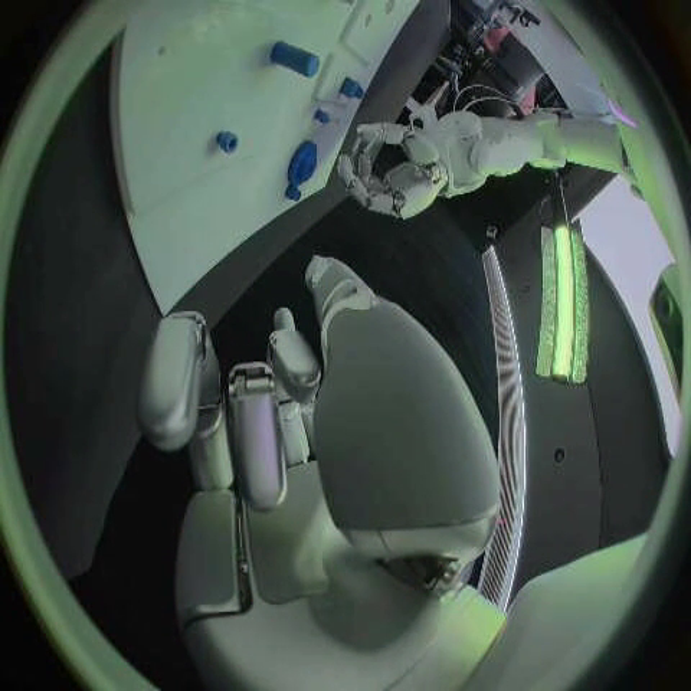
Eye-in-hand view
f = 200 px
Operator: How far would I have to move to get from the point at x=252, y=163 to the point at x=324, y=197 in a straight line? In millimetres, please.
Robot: 341
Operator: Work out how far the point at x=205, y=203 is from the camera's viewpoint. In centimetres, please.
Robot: 14.1
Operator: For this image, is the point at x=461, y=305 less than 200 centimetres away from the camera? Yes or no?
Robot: Yes.
